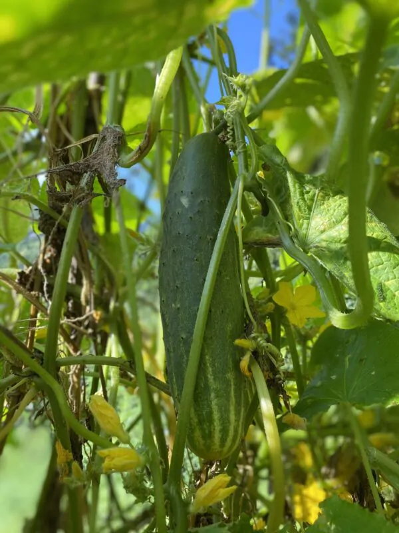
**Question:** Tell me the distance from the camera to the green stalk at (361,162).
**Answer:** The estimated depth of the green stalk at (361,162) from the camera is 14.8 inches.

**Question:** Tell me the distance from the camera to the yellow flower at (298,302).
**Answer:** The estimated depth of the yellow flower at (298,302) from the camera is 22.9 inches.

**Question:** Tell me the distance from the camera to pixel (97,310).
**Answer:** The estimated depth of pixel (97,310) from the camera is 28.6 inches.

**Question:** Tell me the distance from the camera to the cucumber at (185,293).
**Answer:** The estimated depth of the cucumber at (185,293) from the camera is 21.2 inches.

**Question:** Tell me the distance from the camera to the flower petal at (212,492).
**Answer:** The estimated depth of the flower petal at (212,492) from the camera is 19.1 inches.

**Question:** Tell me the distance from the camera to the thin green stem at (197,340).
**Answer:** The estimated depth of the thin green stem at (197,340) from the camera is 20.0 inches.

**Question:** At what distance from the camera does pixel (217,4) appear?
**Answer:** From the viewpoint of this photo, pixel (217,4) is 14.0 inches away.

